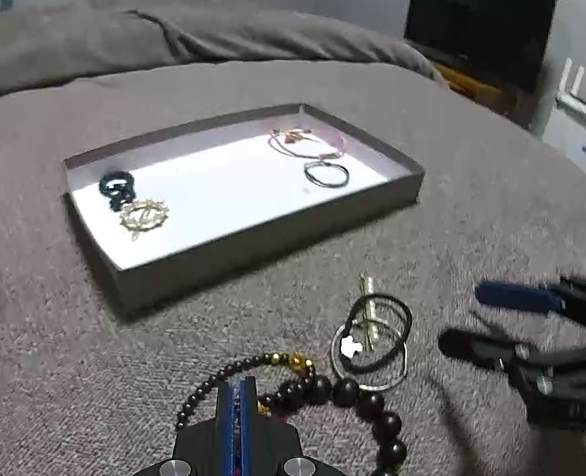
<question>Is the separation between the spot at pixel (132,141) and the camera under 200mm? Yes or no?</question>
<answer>no</answer>
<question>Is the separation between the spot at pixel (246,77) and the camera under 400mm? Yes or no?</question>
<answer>no</answer>
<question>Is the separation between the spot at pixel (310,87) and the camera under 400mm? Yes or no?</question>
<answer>no</answer>
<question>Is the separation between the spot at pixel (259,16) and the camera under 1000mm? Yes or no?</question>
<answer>yes</answer>
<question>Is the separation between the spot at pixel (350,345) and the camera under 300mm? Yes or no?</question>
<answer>yes</answer>
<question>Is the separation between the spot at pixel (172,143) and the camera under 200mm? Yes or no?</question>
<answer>no</answer>
